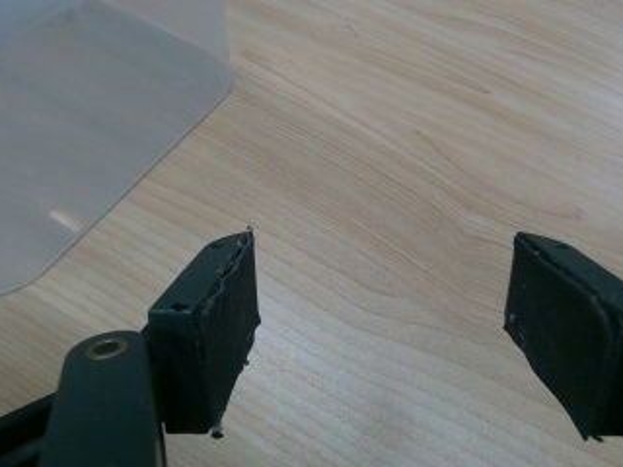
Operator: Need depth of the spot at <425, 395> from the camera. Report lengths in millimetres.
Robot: approx. 164 mm
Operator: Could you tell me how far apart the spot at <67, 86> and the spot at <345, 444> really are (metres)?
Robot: approx. 0.162 m
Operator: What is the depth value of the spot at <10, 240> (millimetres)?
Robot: approx. 172 mm
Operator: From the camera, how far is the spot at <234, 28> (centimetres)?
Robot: approx. 27.3 cm
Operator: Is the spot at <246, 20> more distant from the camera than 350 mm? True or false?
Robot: false
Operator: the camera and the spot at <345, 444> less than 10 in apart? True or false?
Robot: true
